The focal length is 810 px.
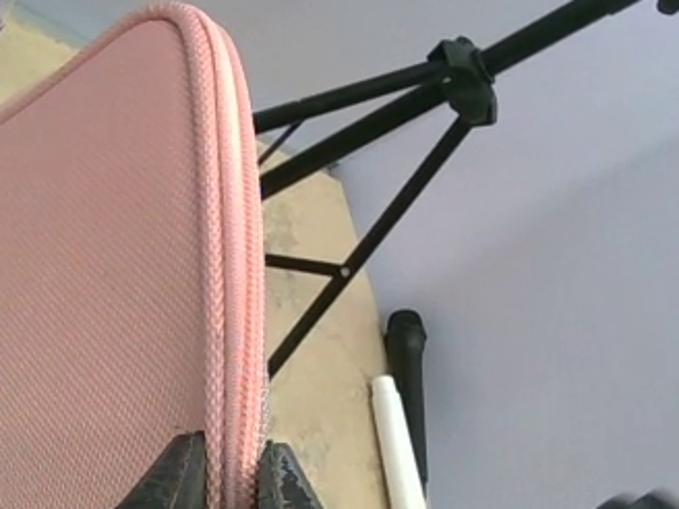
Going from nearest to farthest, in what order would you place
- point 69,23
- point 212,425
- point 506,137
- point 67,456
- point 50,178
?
1. point 212,425
2. point 67,456
3. point 50,178
4. point 69,23
5. point 506,137

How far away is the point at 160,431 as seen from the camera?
146 millimetres

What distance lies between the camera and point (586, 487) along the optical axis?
0.838m

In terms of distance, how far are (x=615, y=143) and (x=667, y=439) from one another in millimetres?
316

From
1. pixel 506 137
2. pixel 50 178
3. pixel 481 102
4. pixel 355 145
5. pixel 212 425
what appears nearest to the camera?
pixel 212 425

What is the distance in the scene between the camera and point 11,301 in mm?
182

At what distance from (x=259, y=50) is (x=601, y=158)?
0.386 m

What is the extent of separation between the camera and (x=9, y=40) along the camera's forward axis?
628mm

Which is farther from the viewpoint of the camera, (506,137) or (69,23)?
(506,137)

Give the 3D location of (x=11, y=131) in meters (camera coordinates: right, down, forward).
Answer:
(-0.086, -0.032, 0.207)

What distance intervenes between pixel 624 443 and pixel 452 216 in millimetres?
324

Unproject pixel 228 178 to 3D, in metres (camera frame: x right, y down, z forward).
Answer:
(-0.022, -0.015, 0.158)

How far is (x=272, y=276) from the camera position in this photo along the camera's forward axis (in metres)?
0.814

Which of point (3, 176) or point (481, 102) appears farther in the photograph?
point (481, 102)

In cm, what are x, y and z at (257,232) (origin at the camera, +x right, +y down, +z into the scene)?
(-1.6, -0.4, 15.4)

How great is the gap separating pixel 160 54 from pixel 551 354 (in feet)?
2.523

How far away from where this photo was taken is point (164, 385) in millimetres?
148

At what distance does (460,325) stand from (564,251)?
0.143 meters

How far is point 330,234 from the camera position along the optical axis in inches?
38.16

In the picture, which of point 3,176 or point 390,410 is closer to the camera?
point 3,176

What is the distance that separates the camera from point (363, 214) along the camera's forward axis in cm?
105.3

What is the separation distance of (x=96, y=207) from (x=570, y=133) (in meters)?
0.823

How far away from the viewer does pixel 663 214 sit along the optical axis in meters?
0.859
